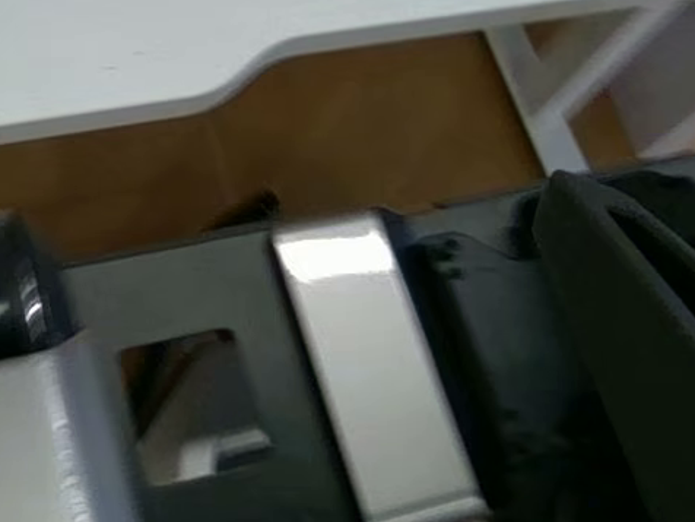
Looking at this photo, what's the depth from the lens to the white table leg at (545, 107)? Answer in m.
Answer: 1.309 metres
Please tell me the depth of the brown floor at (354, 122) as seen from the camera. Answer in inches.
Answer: 52.5 inches
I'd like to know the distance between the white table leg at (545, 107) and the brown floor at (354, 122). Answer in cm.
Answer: 24.5 centimetres
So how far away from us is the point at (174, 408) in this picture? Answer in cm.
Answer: 40.8 centimetres
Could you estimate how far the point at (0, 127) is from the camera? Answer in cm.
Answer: 40.8 centimetres
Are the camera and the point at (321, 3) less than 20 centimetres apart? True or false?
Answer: false
